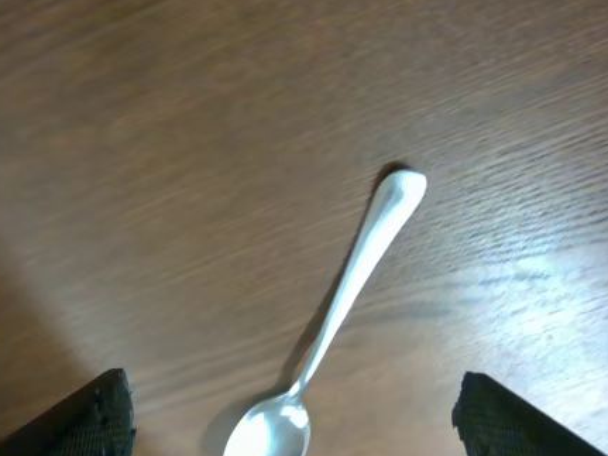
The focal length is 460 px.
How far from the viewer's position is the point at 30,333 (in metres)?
0.209

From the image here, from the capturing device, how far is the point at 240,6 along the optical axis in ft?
0.530

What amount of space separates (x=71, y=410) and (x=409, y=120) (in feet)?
0.505

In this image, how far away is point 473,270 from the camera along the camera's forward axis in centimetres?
21.3

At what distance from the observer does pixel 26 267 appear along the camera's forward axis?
19.6cm

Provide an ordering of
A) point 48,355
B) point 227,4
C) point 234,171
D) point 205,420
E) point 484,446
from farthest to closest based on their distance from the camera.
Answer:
point 205,420, point 48,355, point 234,171, point 227,4, point 484,446

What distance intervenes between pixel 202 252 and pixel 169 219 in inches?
0.79

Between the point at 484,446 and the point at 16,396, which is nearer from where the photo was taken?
the point at 484,446

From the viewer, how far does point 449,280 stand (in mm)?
214

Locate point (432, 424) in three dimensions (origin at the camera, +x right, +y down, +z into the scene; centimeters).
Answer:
(7.0, 10.7, 25.0)

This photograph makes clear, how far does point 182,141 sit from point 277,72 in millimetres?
46

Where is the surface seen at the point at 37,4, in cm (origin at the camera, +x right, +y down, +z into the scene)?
(-9.3, -7.8, 15.6)

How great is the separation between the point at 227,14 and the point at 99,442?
0.141m

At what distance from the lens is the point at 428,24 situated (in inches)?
6.65

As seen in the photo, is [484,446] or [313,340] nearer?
[484,446]

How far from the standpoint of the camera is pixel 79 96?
169 millimetres

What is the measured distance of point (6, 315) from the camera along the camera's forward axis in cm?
20.5

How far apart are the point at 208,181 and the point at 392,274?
0.304ft

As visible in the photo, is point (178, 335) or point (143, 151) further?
point (178, 335)

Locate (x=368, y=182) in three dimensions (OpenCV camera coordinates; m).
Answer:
(0.027, -0.019, 0.192)

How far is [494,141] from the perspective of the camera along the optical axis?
7.44 inches

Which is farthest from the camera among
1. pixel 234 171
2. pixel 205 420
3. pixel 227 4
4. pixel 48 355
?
pixel 205 420

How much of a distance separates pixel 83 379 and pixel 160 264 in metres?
0.077
